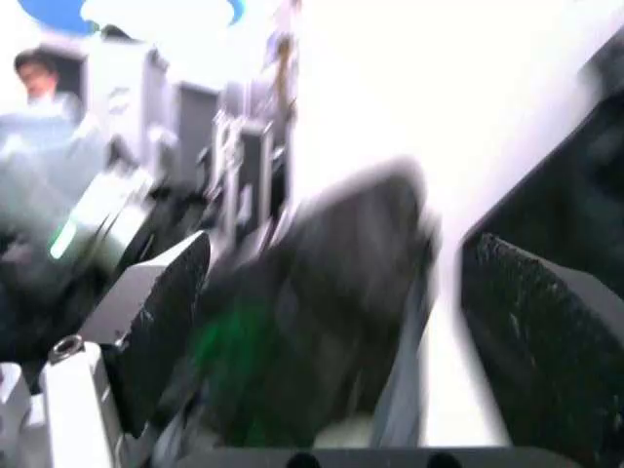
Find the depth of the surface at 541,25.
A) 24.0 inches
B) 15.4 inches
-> B
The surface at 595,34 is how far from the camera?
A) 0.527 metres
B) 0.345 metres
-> B
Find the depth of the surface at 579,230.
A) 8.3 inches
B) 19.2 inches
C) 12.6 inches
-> C
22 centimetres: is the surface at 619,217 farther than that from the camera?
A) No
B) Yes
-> B
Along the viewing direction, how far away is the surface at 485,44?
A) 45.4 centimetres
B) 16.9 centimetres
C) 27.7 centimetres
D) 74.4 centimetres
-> A
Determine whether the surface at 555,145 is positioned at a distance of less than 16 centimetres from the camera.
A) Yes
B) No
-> B
